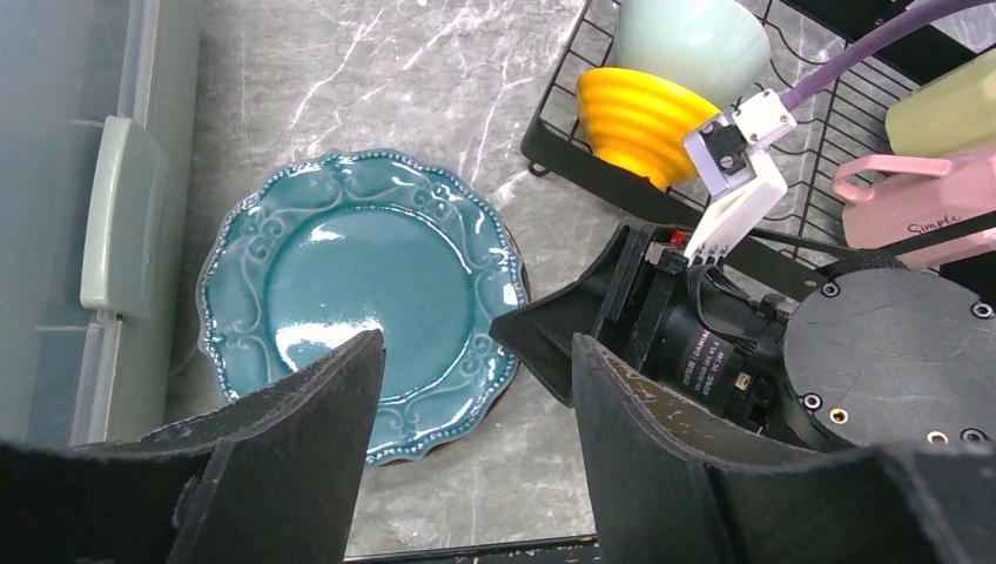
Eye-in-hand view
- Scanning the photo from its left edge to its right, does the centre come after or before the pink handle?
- before
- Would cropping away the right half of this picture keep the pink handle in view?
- no
